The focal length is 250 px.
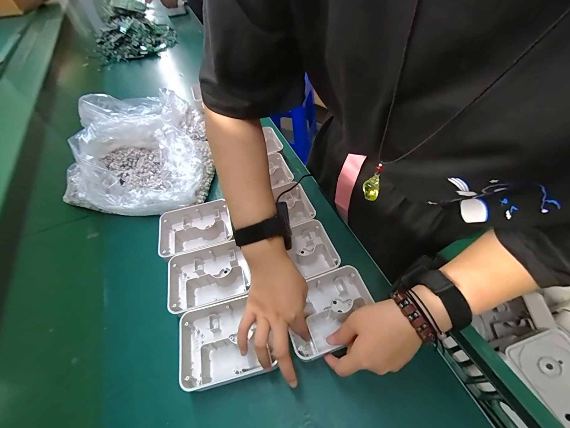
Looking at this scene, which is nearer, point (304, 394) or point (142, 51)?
point (304, 394)

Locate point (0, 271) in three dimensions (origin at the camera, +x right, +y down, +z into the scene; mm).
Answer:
(-545, 110, 480)

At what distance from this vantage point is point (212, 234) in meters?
0.45

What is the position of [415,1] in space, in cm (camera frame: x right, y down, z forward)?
(7.8, -12.7, 15.2)

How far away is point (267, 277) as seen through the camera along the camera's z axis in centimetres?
30.8

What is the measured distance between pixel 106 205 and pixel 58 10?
1.74 m

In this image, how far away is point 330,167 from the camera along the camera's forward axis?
1.457 feet

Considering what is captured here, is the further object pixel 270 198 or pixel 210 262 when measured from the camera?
pixel 210 262

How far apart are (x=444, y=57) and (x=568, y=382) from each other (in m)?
0.56

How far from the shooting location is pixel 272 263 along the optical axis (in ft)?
1.01

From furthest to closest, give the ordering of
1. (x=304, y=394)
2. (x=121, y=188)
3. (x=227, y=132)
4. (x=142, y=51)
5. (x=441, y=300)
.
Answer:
(x=142, y=51)
(x=121, y=188)
(x=304, y=394)
(x=227, y=132)
(x=441, y=300)

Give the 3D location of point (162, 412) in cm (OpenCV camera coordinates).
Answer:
(-16.9, 27.4, 34.8)

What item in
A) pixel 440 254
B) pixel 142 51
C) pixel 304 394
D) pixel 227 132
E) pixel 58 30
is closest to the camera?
pixel 227 132

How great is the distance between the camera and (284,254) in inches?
12.42

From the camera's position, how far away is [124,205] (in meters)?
0.47

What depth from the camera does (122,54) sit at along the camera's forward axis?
932mm

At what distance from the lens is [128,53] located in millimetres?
935

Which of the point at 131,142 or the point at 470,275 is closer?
the point at 470,275

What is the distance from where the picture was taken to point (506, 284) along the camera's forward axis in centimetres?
25.0

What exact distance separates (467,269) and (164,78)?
3.718 feet

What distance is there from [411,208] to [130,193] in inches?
19.93

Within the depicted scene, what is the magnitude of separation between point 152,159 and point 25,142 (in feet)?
1.47

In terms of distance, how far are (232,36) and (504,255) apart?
1.080 feet
